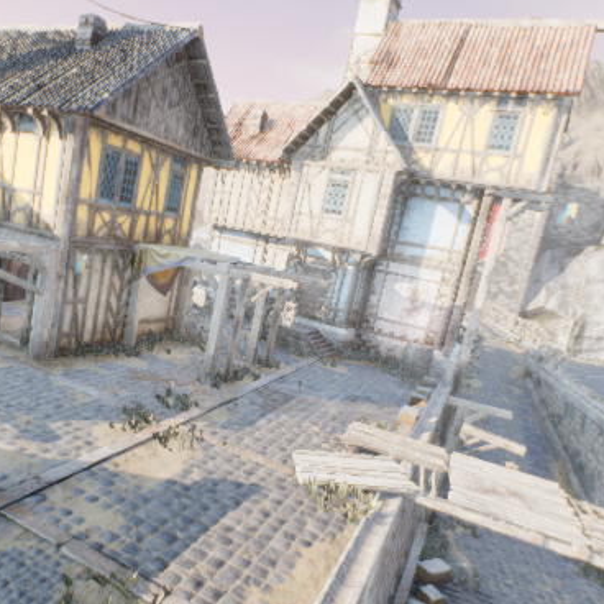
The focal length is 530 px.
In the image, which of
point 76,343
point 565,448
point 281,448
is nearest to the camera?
point 281,448

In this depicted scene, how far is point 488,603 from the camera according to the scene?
12.8 meters

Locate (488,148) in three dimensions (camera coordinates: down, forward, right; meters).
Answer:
(-5.16, 19.18, 6.10)

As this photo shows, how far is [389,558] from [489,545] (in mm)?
6623

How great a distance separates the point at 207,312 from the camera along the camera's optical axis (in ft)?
77.5

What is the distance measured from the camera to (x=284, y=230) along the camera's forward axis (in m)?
21.4

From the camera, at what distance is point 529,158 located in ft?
61.7

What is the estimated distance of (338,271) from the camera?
67.9 feet

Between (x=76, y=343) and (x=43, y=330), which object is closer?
(x=43, y=330)

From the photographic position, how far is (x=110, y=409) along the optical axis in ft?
33.2

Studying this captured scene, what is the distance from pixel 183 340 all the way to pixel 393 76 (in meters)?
12.2

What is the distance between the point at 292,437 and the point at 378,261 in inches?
448

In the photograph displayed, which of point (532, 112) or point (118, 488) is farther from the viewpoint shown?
point (532, 112)

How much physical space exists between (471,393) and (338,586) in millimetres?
21875

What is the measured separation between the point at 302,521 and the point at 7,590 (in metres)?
4.18

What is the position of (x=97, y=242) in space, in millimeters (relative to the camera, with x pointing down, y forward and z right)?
(-1545, 12907, -5288)

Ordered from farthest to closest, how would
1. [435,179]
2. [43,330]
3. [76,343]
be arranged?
[435,179] > [76,343] > [43,330]

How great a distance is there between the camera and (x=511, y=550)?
15.6 meters

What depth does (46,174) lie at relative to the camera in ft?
38.9

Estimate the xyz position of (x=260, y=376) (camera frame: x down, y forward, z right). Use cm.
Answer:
(208, 1450, -123)

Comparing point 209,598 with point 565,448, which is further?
point 565,448

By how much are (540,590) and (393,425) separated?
18.0 ft

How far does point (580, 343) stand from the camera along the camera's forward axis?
1982 inches
